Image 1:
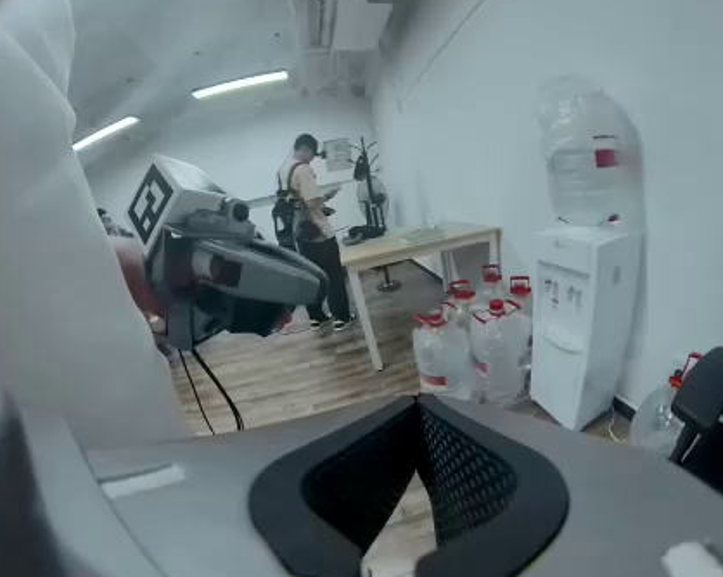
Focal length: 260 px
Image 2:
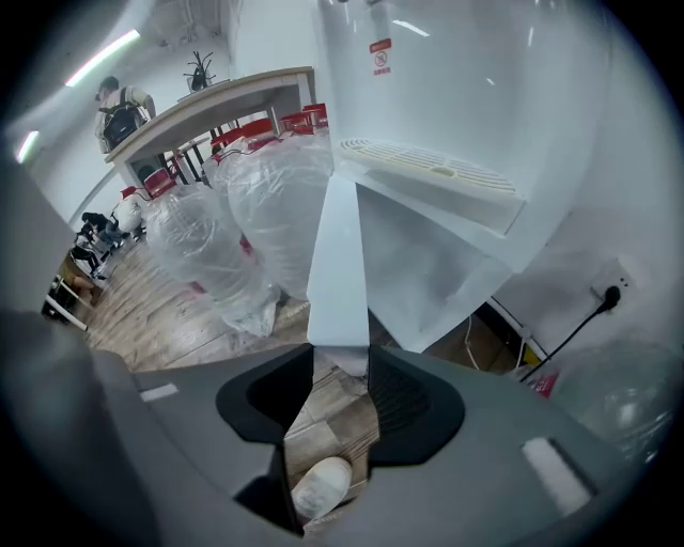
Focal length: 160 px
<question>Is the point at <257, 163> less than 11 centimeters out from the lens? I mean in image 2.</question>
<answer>No</answer>
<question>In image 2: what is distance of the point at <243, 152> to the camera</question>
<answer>I'd say 24.8 centimeters.</answer>
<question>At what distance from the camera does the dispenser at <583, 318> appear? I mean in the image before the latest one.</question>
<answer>It's 69.0 centimeters away.</answer>
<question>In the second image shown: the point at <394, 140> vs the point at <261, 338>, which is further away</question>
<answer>The point at <261, 338>, by depth.</answer>
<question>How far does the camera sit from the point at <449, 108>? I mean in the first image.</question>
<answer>It's 169.7 centimeters away.</answer>
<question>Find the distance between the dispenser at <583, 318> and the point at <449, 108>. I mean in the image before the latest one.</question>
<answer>Approximately 184.3 centimeters.</answer>
